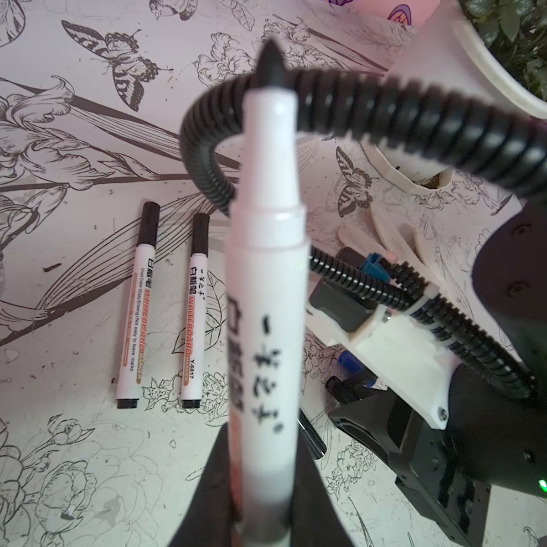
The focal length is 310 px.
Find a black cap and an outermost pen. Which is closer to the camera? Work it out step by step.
Black cap: at (201, 219), depth: about 25.0 cm
Outermost pen: at (128, 390), depth: about 19.0 cm
Comparison: 19.0 < 25.0
Closer to the camera: outermost pen
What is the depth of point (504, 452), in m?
0.14
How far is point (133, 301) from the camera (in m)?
0.21
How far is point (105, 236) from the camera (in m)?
0.23
